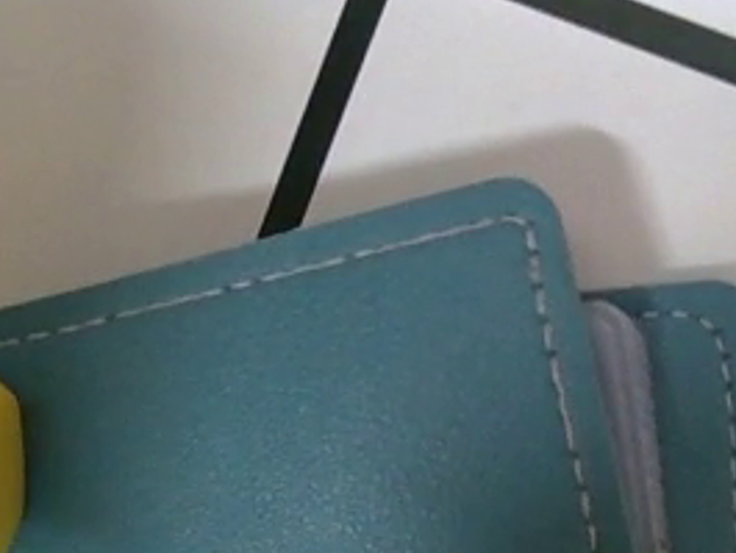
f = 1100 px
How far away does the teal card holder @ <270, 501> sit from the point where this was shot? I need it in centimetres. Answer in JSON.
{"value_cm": 9.9}
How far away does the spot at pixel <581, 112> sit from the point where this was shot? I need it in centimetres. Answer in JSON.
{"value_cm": 10.3}
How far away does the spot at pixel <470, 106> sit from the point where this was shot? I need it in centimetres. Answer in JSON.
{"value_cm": 10.7}
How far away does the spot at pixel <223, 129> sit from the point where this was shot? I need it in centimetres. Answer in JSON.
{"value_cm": 11.5}
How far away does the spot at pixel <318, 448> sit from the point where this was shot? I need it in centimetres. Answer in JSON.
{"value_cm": 9.8}
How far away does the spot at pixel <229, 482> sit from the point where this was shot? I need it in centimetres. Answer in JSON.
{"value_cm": 10.0}
